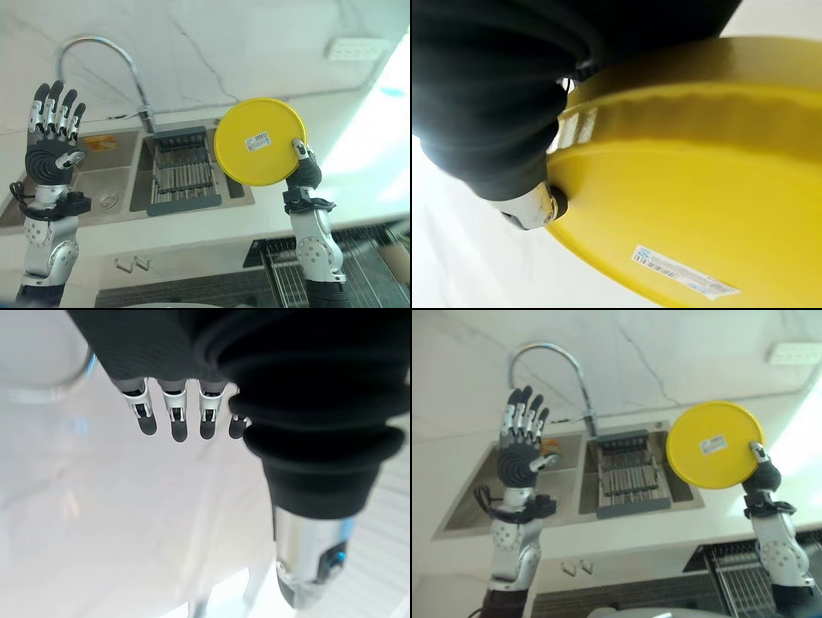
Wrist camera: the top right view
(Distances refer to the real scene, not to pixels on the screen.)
Prompt: How far from pixel 740,173 is pixel 639,62?
Response: ~5.5 cm

Prompt: Can you tell how far pixel 642,199 is from the camera?
Response: ~11.6 cm

Prompt: Need to know the nearer one: pixel 445,265 or pixel 811,261.
Response: pixel 811,261

Prompt: Give me the range from the camera to pixel 639,62.
Response: ~7.4 cm

Prompt: the depth at pixel 740,173?
Response: ~7.6 cm

